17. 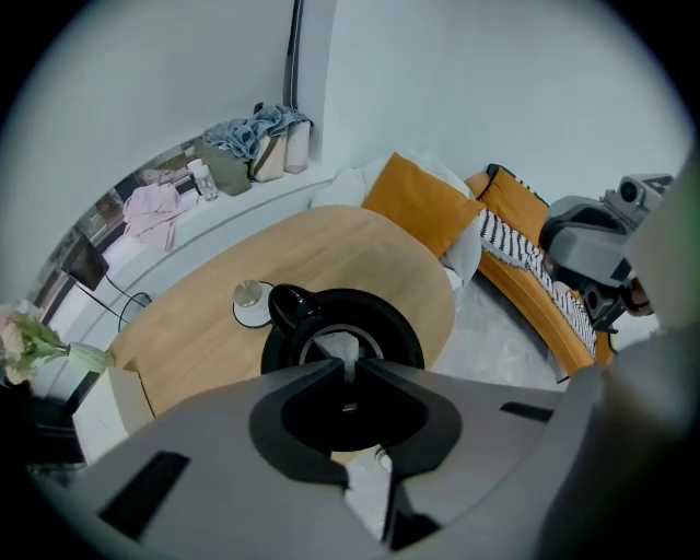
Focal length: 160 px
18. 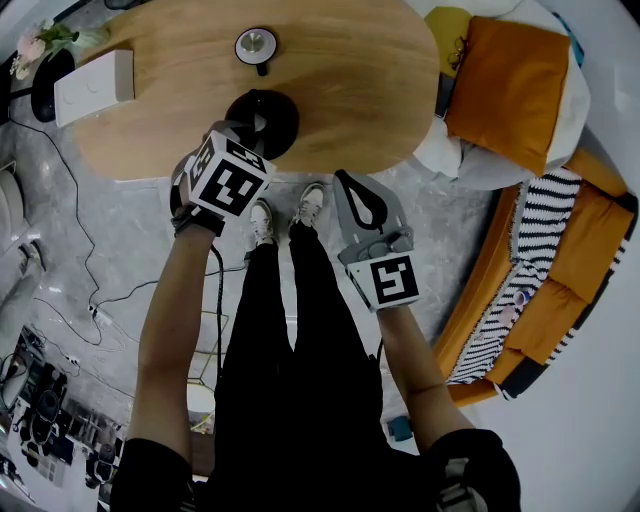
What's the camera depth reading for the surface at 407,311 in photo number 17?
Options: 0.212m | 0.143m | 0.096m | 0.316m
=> 0.316m
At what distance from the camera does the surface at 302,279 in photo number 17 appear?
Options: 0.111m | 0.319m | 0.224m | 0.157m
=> 0.319m
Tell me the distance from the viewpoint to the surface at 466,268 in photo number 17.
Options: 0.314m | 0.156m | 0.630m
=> 0.630m
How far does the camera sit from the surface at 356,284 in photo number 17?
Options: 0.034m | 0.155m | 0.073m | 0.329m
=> 0.329m
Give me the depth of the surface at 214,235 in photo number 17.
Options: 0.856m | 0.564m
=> 0.564m
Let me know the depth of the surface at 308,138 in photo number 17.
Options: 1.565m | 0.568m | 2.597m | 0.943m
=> 0.568m
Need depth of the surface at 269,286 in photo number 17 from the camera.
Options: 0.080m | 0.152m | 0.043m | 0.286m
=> 0.286m
